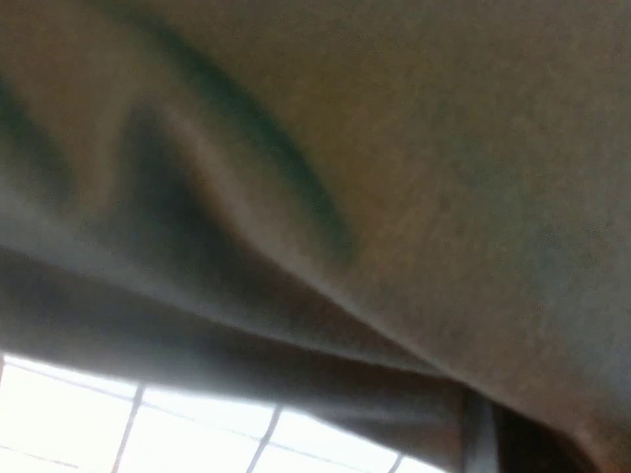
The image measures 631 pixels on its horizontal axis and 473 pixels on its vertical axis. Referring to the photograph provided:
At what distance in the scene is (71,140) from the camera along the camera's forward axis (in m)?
0.168

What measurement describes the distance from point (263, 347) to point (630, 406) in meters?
0.118

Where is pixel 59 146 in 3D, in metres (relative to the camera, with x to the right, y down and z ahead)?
(-0.072, -0.025, 0.168)

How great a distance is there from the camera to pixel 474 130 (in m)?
0.174

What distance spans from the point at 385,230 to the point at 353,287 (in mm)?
19

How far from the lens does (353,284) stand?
0.178 m

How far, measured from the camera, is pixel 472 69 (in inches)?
6.77

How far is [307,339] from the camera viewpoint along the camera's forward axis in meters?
0.188

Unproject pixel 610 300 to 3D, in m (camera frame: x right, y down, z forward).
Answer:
(0.090, 0.020, 0.184)

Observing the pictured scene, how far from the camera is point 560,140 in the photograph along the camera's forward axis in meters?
0.176

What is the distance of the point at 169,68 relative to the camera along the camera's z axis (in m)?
0.164

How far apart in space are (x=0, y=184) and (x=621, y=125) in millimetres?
178

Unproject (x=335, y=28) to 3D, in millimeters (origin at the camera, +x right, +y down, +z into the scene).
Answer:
(6, -59, 170)

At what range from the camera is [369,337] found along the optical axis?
0.189 m

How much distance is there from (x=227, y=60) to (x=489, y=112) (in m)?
0.076

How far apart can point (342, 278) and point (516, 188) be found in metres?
0.057

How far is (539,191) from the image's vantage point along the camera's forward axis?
178 millimetres

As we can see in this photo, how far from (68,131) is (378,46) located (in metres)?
0.091
